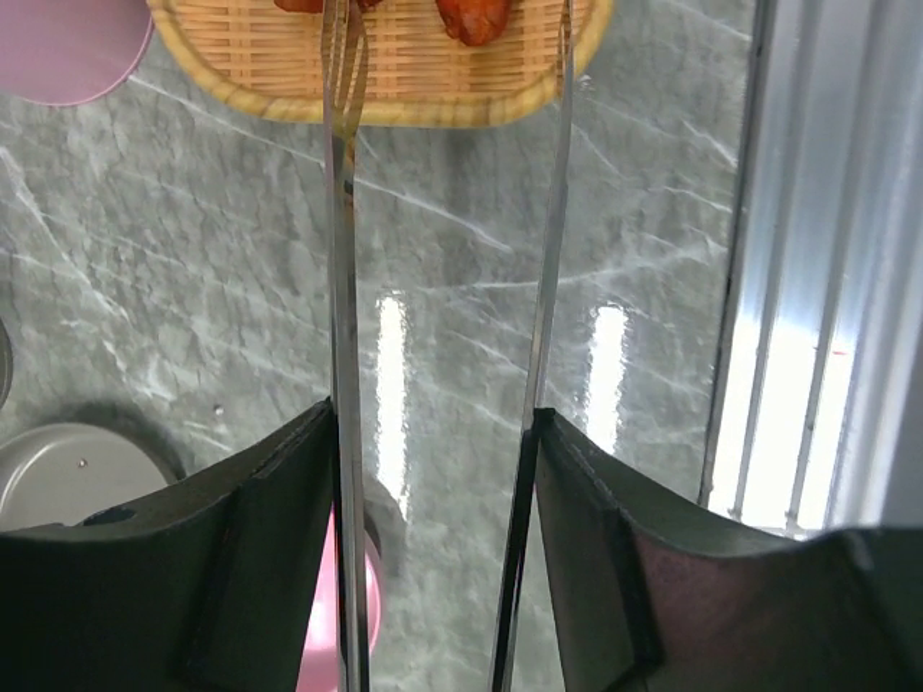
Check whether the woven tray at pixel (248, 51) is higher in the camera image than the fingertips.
Yes.
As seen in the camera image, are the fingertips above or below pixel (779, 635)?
Above.
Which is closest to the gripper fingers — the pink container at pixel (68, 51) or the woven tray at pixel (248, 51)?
The woven tray.
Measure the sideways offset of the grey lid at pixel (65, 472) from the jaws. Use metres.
Left by 0.208 m.
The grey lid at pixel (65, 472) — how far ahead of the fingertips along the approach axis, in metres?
0.057 m.
